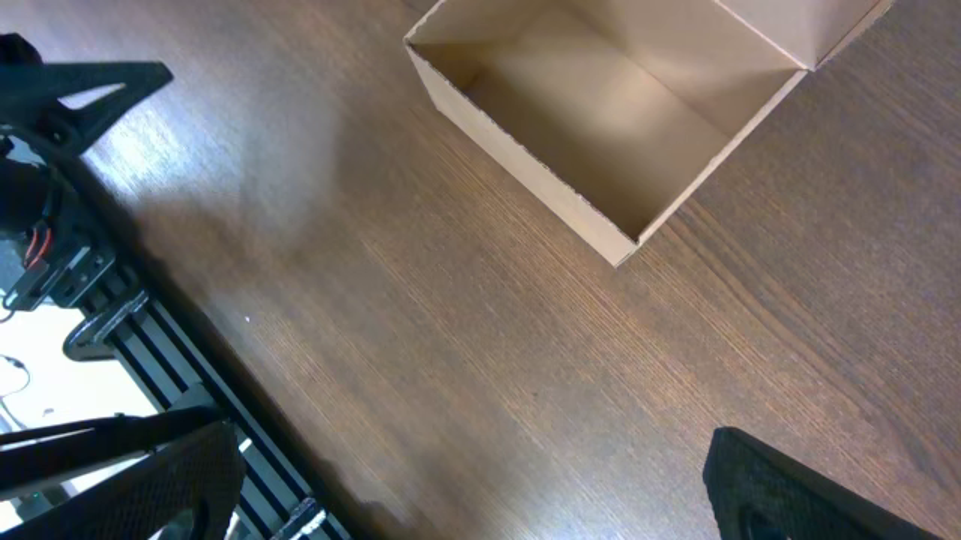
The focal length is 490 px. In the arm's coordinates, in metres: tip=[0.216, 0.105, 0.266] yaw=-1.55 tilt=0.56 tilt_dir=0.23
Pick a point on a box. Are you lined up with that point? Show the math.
Box: pixel (608, 92)
Going straight down, the gripper lands at: (524, 358)
Error right in the picture ≈ 0.067 m
Error up in the picture ≈ 0.208 m
Picture right, in the arm's axes = (cos(yaw), sin(yaw)) = (cos(-1.55), sin(-1.55)) = (0.021, -1.000)
Picture up, in the arm's axes = (-sin(yaw), cos(yaw)) = (1.000, 0.021)
Move = error right * picture right + error up * picture up = 0.067 * (0.021, -1.000) + 0.208 * (1.000, 0.021) = (0.209, -0.063) m
Goal = tip + move = (0.216, 0.105) + (0.209, -0.063) = (0.425, 0.042) m
Length of the move = sqrt(0.209^2 + (-0.063)^2) = 0.218 m
Lined up (within 0.02 m)? 0.218 >= 0.02, so no
